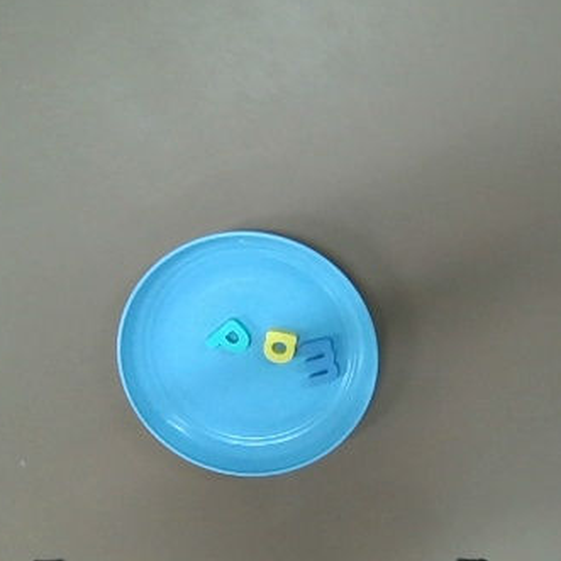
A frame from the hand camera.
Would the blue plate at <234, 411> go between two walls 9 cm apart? No.
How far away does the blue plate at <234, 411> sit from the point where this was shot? It's roughly 53.0 cm from the lens.
